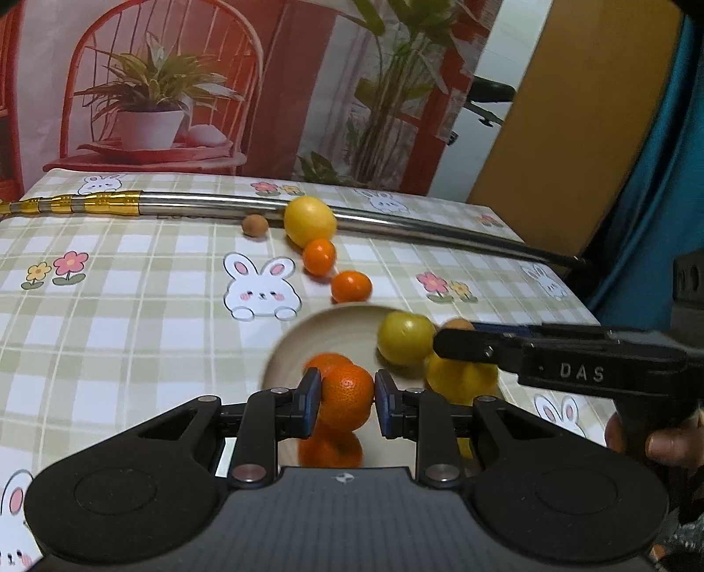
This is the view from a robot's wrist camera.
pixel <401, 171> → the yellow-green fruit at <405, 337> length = 634 mm
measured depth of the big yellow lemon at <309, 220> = 325 mm
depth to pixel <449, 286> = 380 mm
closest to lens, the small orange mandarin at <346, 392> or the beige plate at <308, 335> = the small orange mandarin
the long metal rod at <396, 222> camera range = 415 mm
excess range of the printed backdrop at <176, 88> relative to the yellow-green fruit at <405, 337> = 214 mm
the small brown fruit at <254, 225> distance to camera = 335 mm
